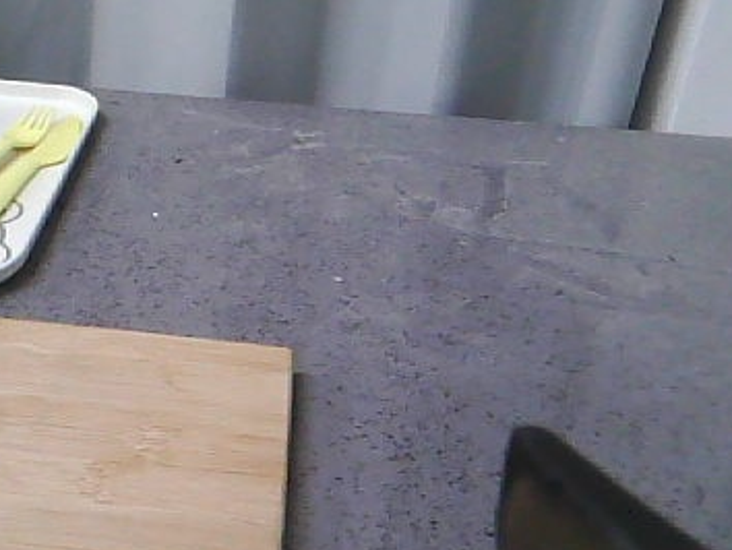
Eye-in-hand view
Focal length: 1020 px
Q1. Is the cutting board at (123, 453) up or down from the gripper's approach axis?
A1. down

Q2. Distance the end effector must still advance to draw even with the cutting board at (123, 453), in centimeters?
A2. 23.2

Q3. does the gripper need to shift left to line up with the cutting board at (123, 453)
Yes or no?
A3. Yes

